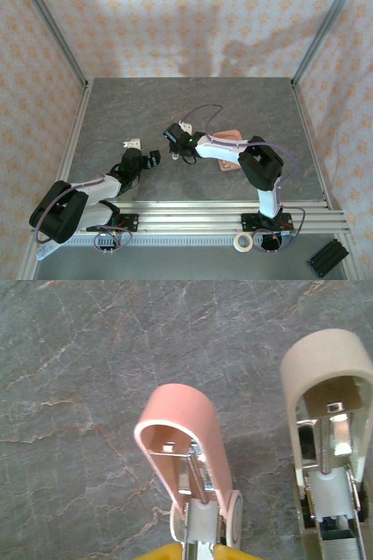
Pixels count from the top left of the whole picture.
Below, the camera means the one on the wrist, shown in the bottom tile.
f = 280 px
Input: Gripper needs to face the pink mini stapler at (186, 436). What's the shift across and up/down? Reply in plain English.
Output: 4 mm to the left and 40 mm up to line up with the pink mini stapler at (186, 436).
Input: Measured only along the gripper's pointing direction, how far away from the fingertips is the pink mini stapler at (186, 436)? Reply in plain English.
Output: Around 9 mm to go.
